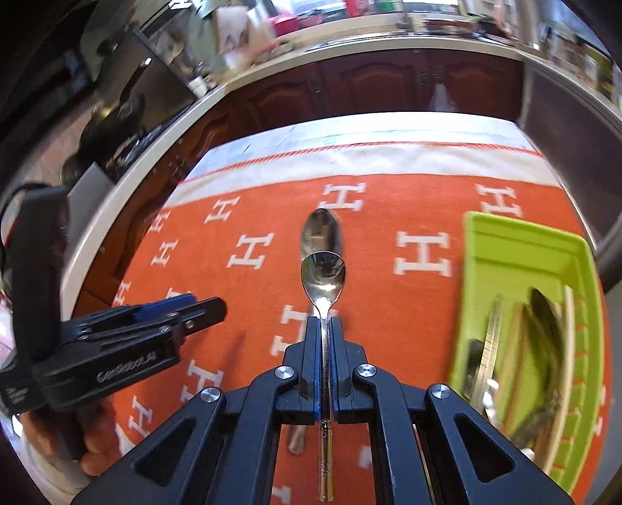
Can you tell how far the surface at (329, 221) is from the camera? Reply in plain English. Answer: 21 cm.
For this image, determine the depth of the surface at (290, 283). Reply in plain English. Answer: Roughly 21 cm from the viewpoint.
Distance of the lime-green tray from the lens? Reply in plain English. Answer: The lime-green tray sits about 14 cm away.
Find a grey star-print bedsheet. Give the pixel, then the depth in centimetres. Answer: I can't see the grey star-print bedsheet here.
